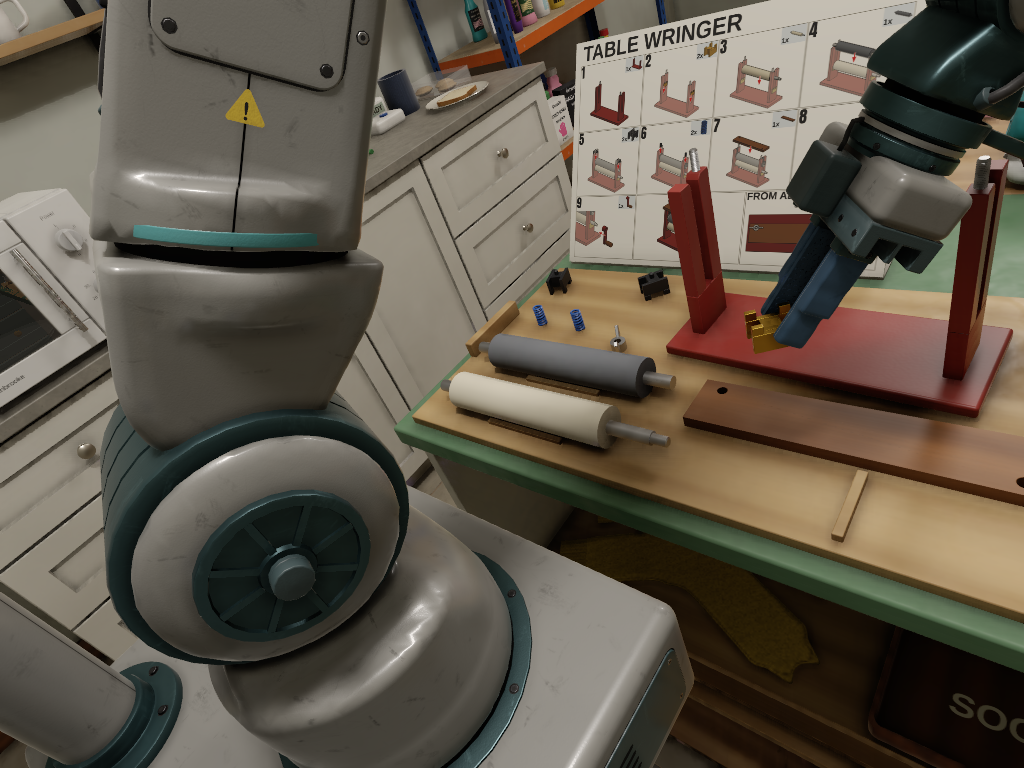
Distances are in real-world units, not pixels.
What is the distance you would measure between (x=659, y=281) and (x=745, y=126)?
0.681ft

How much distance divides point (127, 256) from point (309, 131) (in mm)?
73

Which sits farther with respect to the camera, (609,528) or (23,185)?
(23,185)

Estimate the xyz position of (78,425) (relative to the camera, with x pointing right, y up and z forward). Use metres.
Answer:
(-0.832, -0.080, 1.166)

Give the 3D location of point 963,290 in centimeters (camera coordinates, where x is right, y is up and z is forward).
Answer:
(33.6, 7.0, 45.3)

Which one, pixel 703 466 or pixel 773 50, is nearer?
pixel 703 466

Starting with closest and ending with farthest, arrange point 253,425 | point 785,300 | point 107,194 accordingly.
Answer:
point 107,194 < point 253,425 < point 785,300

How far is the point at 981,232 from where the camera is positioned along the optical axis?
0.420 metres

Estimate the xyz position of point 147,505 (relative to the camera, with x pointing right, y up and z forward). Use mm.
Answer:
(-126, -42, 210)

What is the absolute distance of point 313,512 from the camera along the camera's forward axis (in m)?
0.230

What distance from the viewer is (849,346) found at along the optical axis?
1.871 ft

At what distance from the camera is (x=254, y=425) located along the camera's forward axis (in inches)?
8.70

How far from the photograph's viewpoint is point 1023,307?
55.6 cm

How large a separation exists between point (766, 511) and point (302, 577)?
1.245 feet

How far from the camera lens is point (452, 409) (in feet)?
2.372

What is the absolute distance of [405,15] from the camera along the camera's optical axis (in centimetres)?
223.5

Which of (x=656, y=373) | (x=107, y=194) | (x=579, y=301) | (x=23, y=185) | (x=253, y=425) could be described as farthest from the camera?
(x=23, y=185)

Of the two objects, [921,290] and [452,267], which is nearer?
[921,290]

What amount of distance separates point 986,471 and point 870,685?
417mm

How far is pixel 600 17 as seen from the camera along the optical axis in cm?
308.6

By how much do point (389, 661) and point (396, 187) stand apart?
1.515 m

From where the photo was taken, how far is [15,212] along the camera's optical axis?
3.461ft

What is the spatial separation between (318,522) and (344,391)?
4.705 feet
